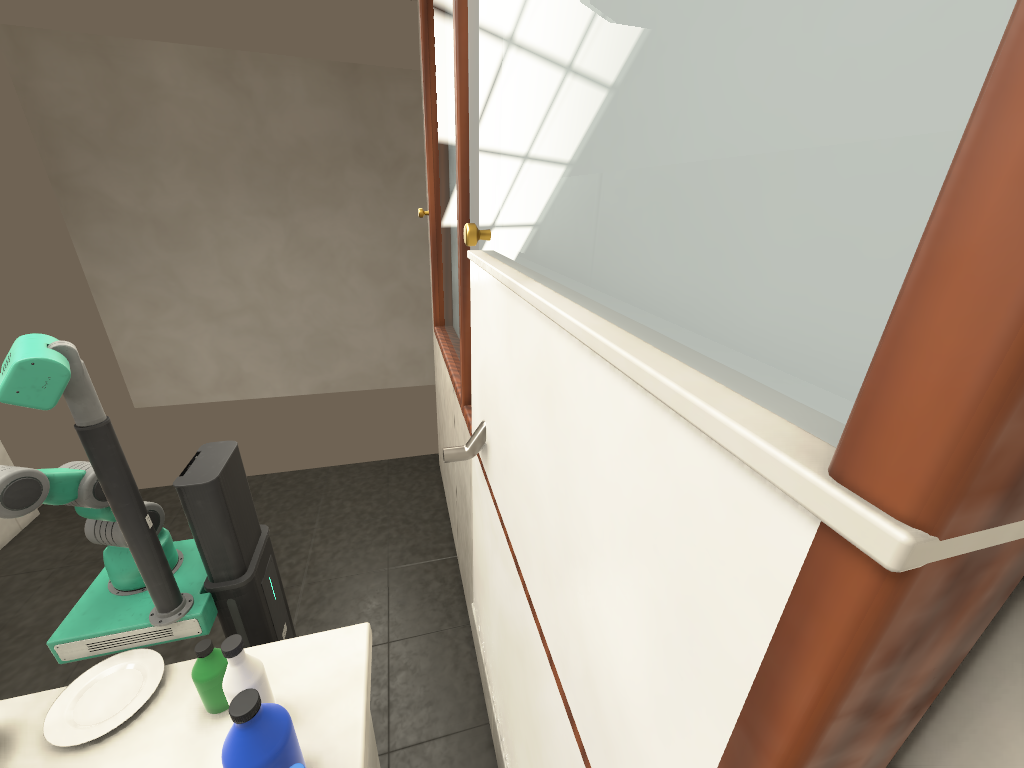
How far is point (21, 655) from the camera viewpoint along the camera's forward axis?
1.895m

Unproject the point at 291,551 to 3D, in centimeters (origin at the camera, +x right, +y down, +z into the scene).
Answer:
(-132.9, 101.0, 249.7)

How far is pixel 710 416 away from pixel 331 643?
121.4 centimetres

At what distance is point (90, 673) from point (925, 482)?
60.15 inches

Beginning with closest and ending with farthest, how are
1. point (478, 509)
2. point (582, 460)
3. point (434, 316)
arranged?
point (582, 460), point (478, 509), point (434, 316)

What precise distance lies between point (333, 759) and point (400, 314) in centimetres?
394.9

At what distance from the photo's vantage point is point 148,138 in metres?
3.327

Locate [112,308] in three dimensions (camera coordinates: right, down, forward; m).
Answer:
(-3.579, -0.676, 3.710)

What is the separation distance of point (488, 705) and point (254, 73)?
4.609 m

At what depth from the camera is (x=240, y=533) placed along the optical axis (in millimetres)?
1125

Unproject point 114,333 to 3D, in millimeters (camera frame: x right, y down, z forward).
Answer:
(-3637, -462, 3789)

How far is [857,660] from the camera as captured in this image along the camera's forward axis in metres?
0.147

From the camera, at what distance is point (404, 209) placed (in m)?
4.015

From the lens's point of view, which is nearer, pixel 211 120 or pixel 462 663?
pixel 462 663

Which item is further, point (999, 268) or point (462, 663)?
point (462, 663)

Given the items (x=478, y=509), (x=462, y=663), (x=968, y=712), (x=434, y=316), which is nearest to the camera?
(x=968, y=712)

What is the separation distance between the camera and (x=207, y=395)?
165.76 inches

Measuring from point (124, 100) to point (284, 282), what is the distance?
165.7 cm

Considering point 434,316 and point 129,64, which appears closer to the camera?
point 434,316

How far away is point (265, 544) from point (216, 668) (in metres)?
0.418

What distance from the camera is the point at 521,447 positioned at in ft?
1.789

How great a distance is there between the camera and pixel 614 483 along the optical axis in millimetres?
304

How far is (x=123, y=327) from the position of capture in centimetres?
378.9
